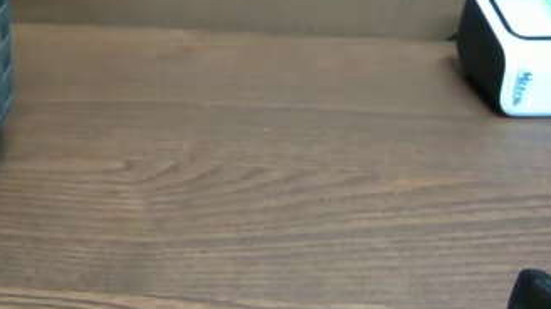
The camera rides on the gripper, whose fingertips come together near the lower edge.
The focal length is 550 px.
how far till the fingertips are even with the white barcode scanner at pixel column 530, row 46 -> roughly 35.4cm
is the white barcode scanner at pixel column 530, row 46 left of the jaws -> no
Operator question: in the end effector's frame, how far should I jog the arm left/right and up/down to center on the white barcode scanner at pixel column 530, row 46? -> 26.2cm to the right and 8.0cm down
